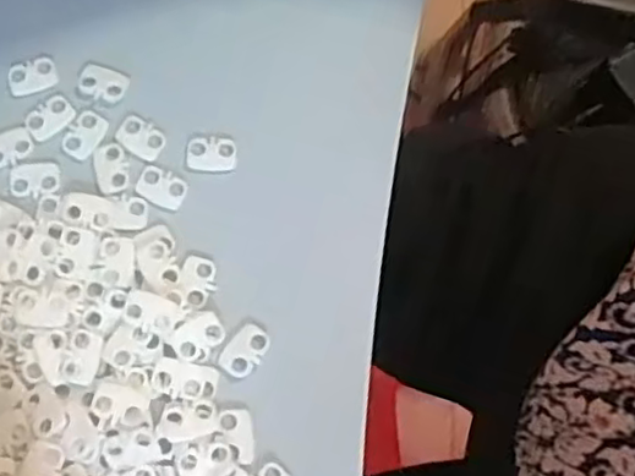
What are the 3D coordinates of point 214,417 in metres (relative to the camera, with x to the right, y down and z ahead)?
(-0.034, 0.060, 0.257)

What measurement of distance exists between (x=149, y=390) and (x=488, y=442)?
0.32m

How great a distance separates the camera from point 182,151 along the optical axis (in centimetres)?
28.2

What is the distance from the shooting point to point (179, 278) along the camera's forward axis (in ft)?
0.89

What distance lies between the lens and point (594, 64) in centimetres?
75.9

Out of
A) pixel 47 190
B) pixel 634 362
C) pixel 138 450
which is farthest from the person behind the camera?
pixel 634 362

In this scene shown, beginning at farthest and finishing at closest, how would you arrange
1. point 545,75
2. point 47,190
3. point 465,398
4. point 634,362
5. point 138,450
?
point 545,75 → point 465,398 → point 634,362 → point 47,190 → point 138,450

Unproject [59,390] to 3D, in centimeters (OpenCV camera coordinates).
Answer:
(-8.6, 5.1, 25.3)

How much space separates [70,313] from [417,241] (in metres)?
0.32

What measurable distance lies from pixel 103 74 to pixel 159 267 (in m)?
0.08

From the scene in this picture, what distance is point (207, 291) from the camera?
27.1 cm

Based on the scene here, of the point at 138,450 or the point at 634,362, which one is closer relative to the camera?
the point at 138,450

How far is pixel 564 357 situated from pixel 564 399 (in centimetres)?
1.9

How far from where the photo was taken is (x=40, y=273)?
26.1cm

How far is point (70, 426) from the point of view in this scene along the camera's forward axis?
0.25m

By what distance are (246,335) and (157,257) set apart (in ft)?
0.14

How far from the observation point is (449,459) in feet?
1.70

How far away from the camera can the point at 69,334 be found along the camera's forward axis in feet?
0.84

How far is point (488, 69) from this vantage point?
2.509 feet

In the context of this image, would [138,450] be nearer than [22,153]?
Yes

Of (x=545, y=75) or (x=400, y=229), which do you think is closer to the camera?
(x=400, y=229)

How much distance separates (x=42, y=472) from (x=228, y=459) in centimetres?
6.0

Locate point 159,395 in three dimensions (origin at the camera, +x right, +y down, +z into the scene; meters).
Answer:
(-0.053, 0.053, 0.257)
